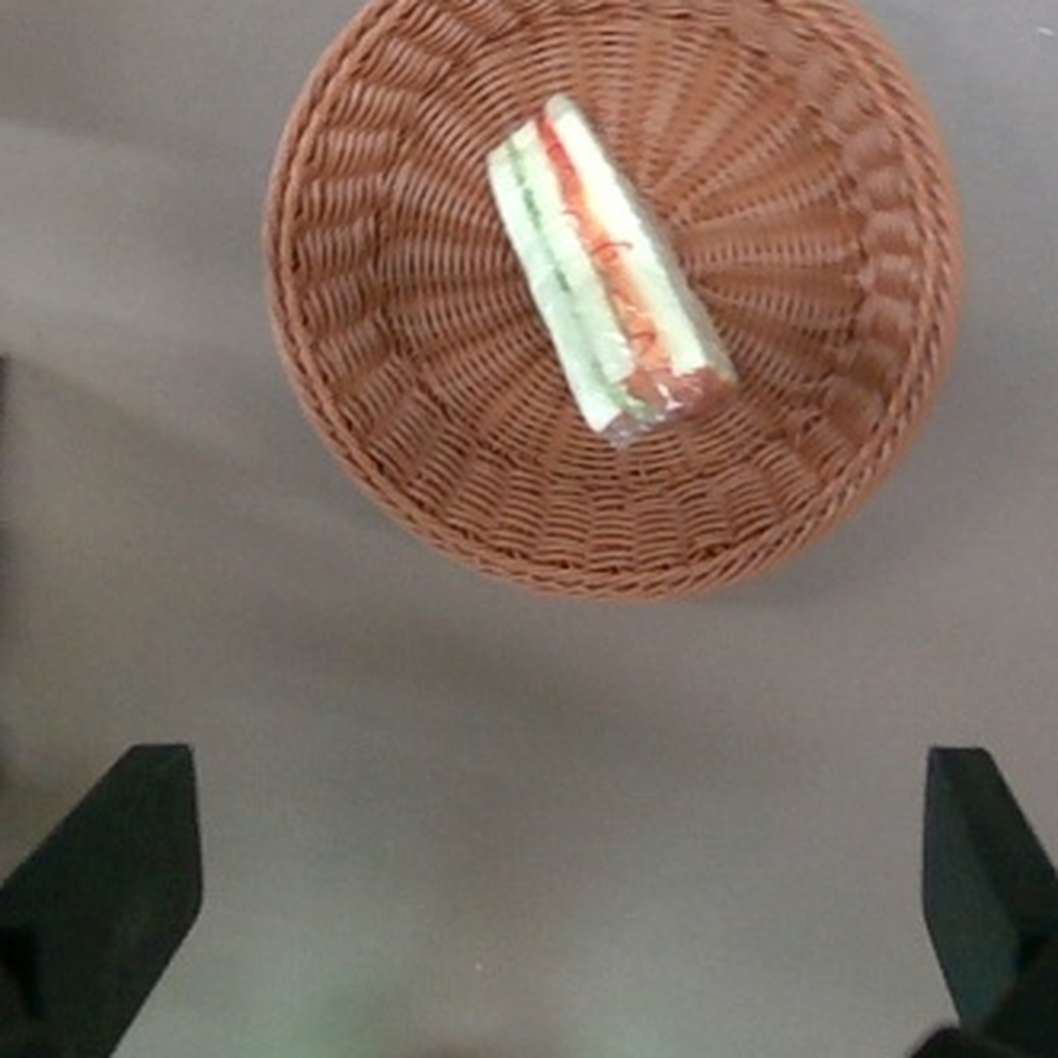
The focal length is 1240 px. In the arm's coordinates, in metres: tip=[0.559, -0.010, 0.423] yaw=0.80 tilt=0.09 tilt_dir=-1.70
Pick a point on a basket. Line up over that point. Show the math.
Basket: at (752, 103)
Going straight down, the gripper lands at: (684, 331)
Gap right in the image ~ 0.025 m
Gap up in the image ~ 0.081 m
Image right, in the arm's axes = (cos(yaw), sin(yaw)) = (cos(0.80), sin(0.80)) = (0.697, 0.717)
Image up, in the arm's axes = (-sin(yaw), cos(yaw)) = (-0.717, 0.697)
Move = gap right * image right + gap up * image up = 0.025 * (0.697, 0.717) + 0.081 * (-0.717, 0.697) = (-0.041, 0.074) m
Goal = tip + move = (0.559, -0.010) + (-0.041, 0.074) = (0.518, 0.064) m
Distance to move = sqrt((-0.041)**2 + 0.074**2) = 0.085 m
Lined up already (within 0.02 m)? 0.085 >= 0.02, so no
